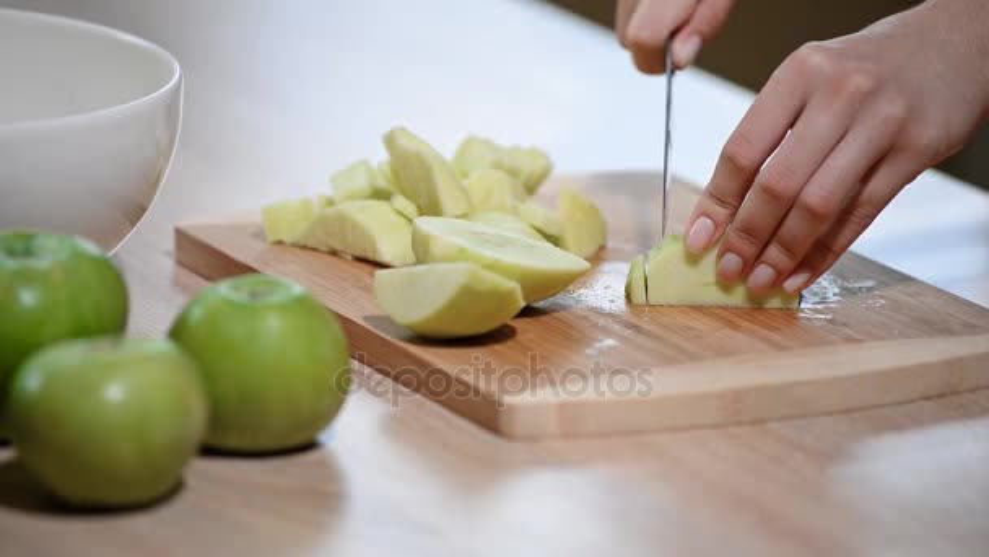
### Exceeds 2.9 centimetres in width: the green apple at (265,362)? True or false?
true

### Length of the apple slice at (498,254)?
around 8.0 centimetres

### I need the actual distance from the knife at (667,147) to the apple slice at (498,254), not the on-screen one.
I'd say 13.5 centimetres.

